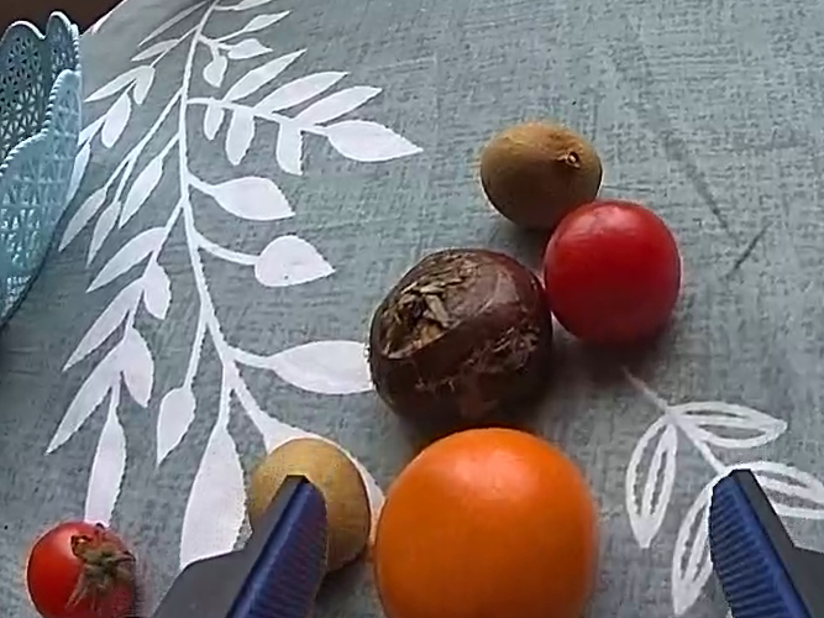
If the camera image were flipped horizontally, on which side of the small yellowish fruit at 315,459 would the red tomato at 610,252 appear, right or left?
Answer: left
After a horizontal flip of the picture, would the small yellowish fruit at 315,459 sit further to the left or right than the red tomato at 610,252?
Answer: right
